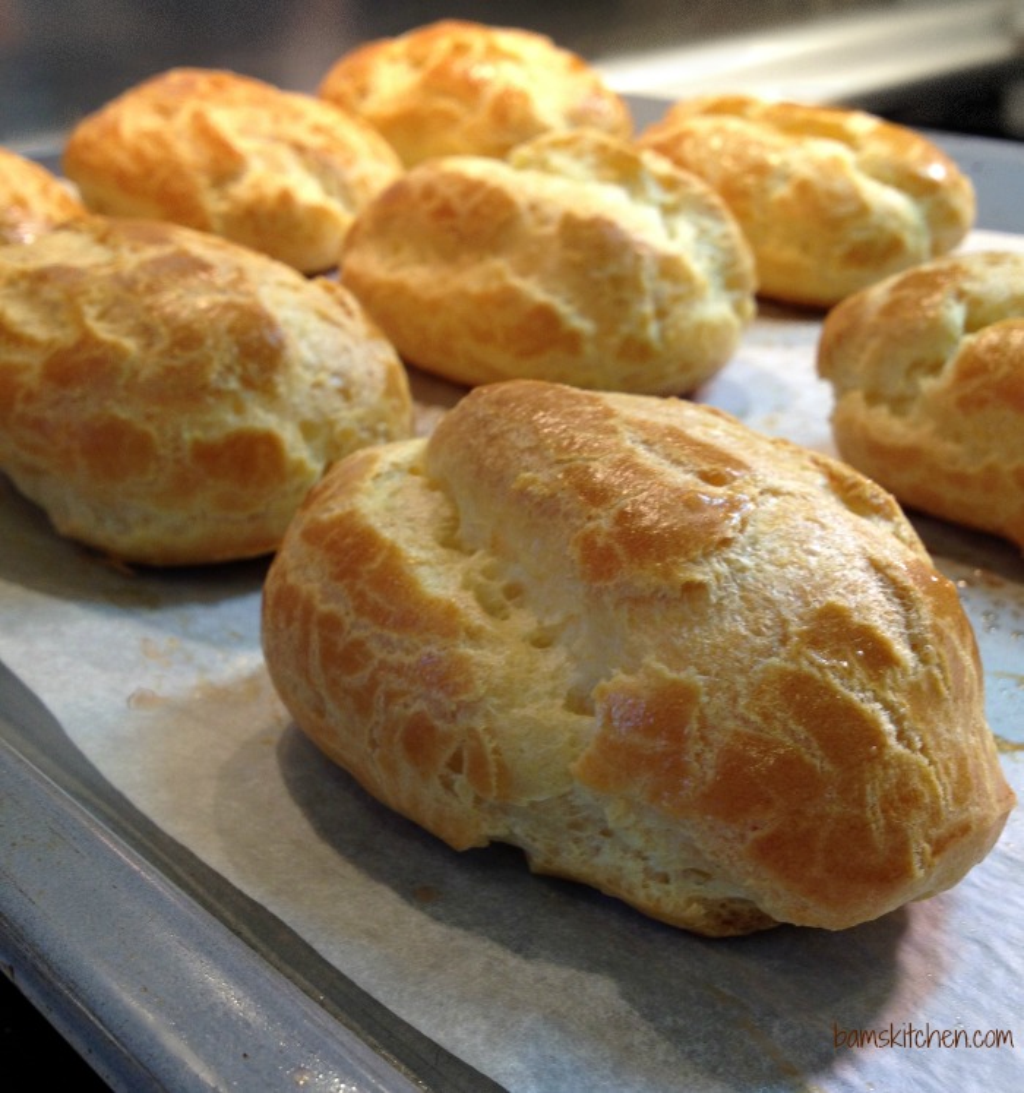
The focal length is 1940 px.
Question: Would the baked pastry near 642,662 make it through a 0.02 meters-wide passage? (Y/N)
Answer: N

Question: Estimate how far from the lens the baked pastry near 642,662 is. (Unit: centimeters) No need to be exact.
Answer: 20 centimeters

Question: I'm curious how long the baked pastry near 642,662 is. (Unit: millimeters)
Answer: 82 millimeters

